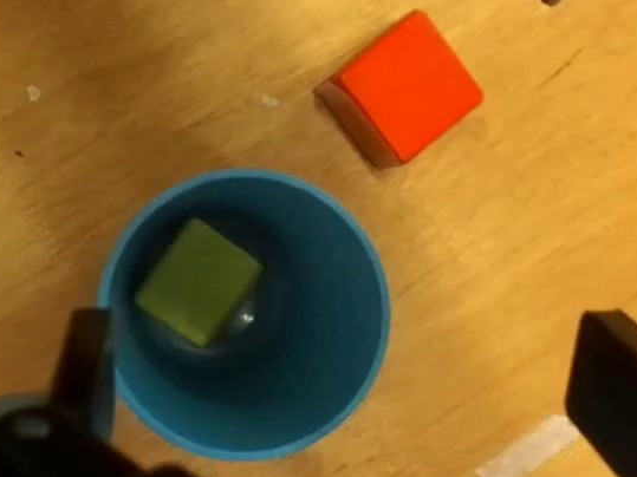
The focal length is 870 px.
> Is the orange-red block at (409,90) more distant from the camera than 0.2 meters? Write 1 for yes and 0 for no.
1
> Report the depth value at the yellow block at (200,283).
28.8 centimeters, roughly.
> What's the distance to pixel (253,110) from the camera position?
33.3 centimeters or so.
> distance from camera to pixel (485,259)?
Maybe 35.2 centimeters.
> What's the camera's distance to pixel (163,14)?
Roughly 32.7 centimeters.
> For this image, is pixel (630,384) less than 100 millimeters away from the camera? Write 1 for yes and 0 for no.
0
